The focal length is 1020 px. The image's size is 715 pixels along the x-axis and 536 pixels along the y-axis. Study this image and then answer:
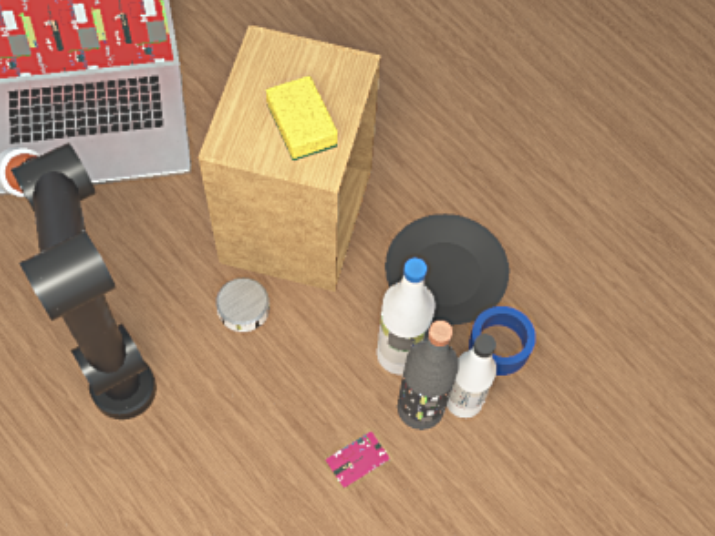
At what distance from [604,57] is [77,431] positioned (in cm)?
116.5

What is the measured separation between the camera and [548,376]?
1644mm

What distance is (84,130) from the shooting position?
1.81 m

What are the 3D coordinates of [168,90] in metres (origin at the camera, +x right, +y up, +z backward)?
(-0.337, 0.317, -1.860)

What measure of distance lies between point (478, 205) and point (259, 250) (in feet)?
1.32

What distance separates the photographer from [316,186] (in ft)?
4.68

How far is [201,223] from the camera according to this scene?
68.98 inches

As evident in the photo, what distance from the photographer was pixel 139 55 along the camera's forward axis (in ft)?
6.11

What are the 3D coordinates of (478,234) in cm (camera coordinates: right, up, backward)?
(20.6, 5.7, -173.9)

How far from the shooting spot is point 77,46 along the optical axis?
1833 millimetres

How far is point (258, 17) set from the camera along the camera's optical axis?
1.96 meters

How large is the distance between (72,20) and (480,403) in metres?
0.96

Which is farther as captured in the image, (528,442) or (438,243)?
(438,243)

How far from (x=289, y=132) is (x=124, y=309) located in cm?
45.8

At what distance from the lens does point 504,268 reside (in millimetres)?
1707

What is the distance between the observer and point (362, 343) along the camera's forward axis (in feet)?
5.45

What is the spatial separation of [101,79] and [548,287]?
875mm

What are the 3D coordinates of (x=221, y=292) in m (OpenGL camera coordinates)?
(-0.219, -0.040, -1.655)

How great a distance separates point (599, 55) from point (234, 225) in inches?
31.84
